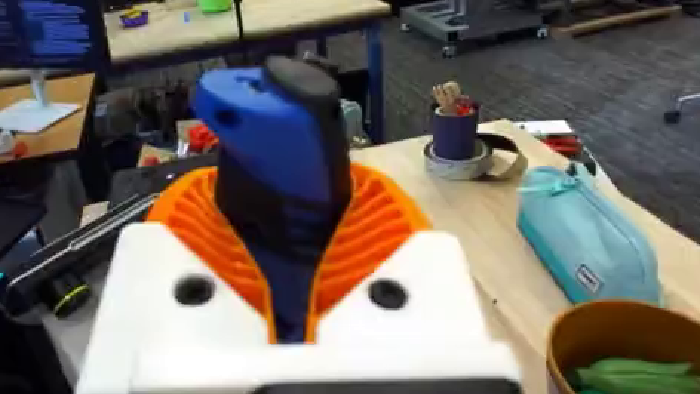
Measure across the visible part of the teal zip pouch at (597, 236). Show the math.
Physical size ≈ 10.3 cm
Edges: (547, 272), (626, 216)
Size in pixels = √((626 − 547)² + (272 − 216)²) = 97 px
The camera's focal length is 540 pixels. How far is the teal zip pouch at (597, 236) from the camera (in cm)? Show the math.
Depth = focal length × physical size / size in pixels = 540 × 10.3 / 97 = 57.3 cm
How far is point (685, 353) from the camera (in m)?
0.45
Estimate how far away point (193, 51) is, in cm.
165.5
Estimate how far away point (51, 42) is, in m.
1.22
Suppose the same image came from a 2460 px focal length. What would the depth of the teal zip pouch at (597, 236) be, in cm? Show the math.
Depth = focal length × physical size / size in pixels = 2460 × 10.3 / 97 = 261.2 cm
